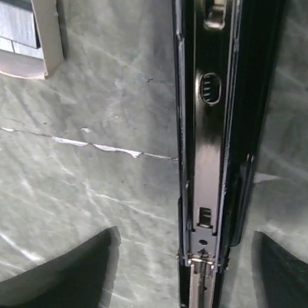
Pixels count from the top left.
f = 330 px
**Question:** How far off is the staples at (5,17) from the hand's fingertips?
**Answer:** Around 11 cm

